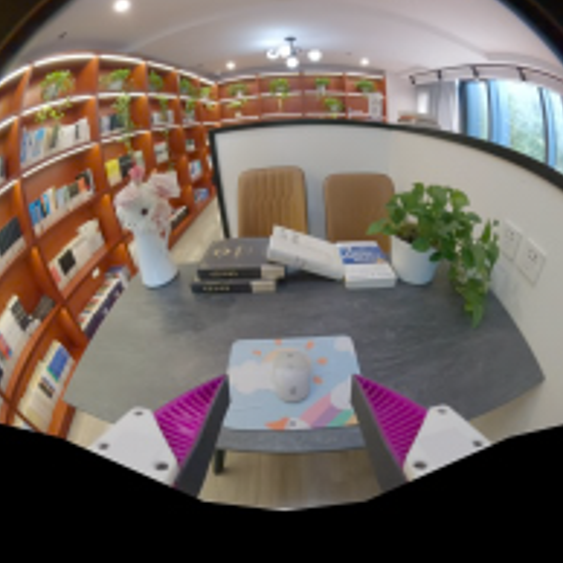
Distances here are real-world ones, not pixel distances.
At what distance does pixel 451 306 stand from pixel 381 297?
20.0 cm

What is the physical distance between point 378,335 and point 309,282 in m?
0.249

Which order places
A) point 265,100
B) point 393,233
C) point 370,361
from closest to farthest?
point 370,361, point 393,233, point 265,100

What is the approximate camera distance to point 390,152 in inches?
53.20

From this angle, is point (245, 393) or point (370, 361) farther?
point (370, 361)

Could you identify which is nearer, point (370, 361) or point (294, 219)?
point (370, 361)

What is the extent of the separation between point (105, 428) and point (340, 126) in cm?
229.3

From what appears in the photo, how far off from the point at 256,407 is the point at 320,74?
5.014m

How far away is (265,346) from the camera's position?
51.7cm

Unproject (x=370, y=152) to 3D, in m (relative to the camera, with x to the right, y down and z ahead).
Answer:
(0.552, -0.809, 1.375)

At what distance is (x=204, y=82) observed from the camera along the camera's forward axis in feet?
10.115

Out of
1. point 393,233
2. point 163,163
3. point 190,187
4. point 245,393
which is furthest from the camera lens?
point 190,187

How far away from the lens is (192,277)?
75.8 cm

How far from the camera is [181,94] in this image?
8.258 feet

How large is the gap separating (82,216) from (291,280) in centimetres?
191.2

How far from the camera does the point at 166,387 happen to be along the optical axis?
0.440 metres

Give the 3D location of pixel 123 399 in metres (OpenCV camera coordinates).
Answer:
(-0.330, 0.244, 0.407)

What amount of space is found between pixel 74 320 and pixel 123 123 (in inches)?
67.67

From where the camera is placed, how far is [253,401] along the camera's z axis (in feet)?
1.350

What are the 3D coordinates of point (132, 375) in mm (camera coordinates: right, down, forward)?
(-330, 207, 459)

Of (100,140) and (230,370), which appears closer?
(230,370)

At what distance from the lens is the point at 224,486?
0.796 meters

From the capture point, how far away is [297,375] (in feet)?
1.345
